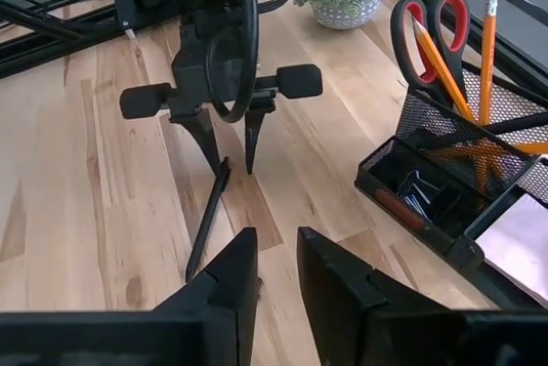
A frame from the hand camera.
The vertical direction in the picture that takes the organizer at (433,149) to the red-handled scissors at (424,82) is up.
As seen in the photo, from the organizer at (433,149) the gripper is off to the left.
In image coordinates, the red-handled scissors at (424,82) lies on the following side of the gripper: right.
In camera directions, the orange pencil at (481,120) must be moved to the organizer at (433,149) by 0.017 m left, 0.019 m down and 0.038 m forward.
